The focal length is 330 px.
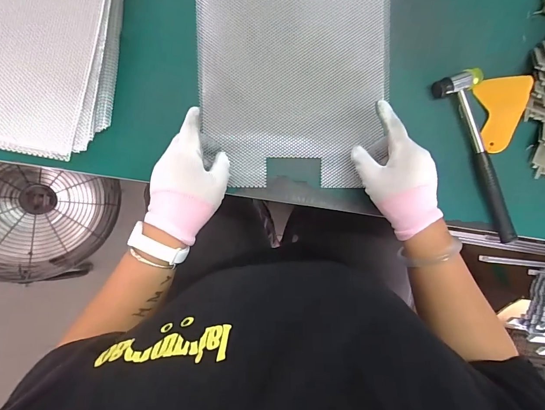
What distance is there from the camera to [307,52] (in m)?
0.459

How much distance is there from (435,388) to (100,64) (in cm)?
47.8

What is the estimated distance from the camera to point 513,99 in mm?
436

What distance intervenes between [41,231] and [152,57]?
27.74 inches

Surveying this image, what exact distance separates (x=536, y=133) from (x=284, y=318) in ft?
1.465

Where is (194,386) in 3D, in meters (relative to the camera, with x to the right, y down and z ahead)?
(-0.051, 0.119, 0.216)

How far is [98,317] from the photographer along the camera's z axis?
0.369 m

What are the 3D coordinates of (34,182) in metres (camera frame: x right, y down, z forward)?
(-0.620, -0.057, 0.879)

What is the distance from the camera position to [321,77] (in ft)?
1.519

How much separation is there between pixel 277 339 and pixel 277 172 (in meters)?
0.254

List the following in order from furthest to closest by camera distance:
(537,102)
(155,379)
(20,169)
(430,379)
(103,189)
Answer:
(103,189), (20,169), (537,102), (430,379), (155,379)

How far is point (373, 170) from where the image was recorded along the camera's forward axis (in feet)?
1.303

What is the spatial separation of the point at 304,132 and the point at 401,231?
18.7 centimetres

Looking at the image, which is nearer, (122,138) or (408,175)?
(408,175)

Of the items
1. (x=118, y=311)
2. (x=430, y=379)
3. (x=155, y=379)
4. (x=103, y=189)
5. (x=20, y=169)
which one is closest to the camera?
(x=155, y=379)

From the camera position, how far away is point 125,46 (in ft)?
1.460

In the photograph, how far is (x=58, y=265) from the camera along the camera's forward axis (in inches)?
38.76

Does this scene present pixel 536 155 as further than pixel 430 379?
Yes

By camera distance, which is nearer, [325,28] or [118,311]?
[118,311]

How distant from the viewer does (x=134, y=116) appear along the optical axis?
0.444m

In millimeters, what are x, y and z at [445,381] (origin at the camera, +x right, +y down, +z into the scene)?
(133, 135, 245)

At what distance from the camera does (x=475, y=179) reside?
1.487 feet

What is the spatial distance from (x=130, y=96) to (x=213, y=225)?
0.797 ft
